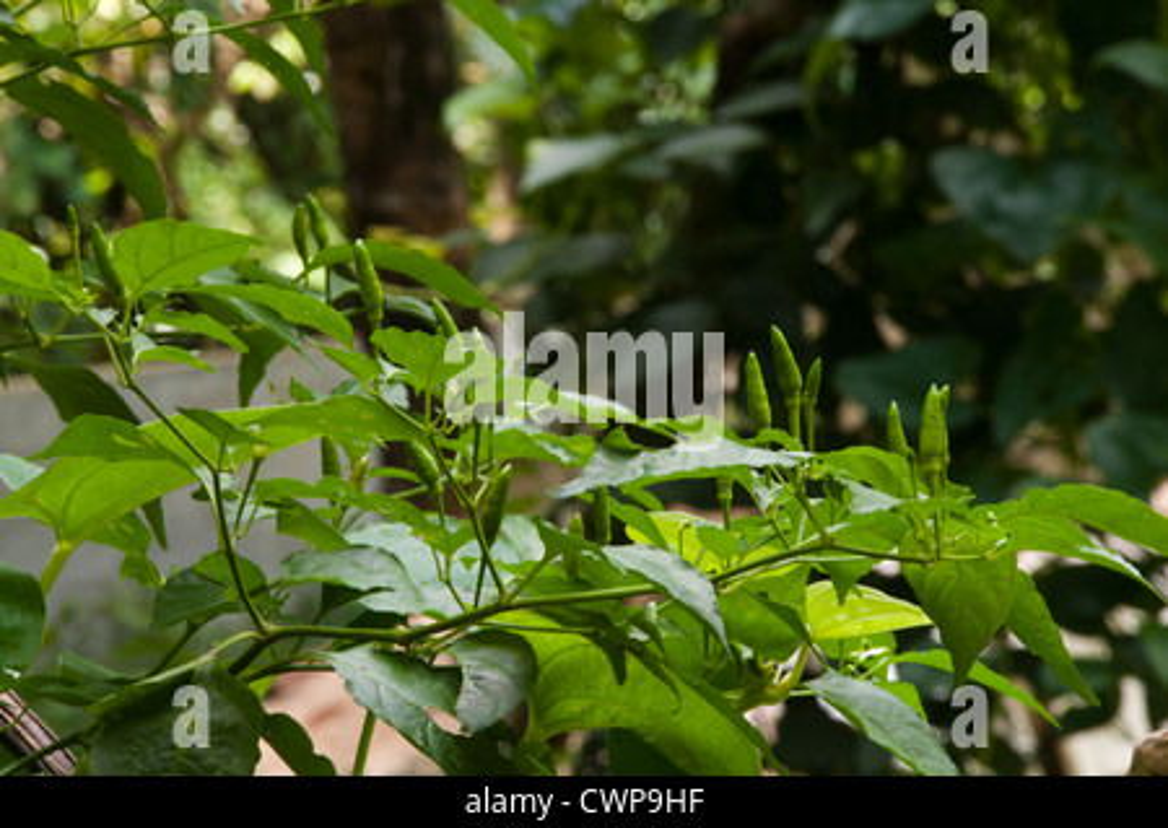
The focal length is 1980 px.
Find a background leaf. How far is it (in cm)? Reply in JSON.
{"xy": [634, 707], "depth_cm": 57.1}
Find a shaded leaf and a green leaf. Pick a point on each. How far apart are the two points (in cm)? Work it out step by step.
Shaded leaf: at (886, 722), depth ≈ 55.4 cm
Green leaf: at (668, 465), depth ≈ 50.6 cm
Offset across the image ≈ 9.7 cm
Depth offset = 55.4 − 50.6 = 4.8 cm
Distance = √(offset across the image² + depth offset²) = √(9.7² + 4.8²) = 10.8 cm
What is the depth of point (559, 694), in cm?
58.0
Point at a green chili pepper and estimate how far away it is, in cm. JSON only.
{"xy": [787, 377], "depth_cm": 54.8}
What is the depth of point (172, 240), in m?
0.527
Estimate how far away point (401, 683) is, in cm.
52.1
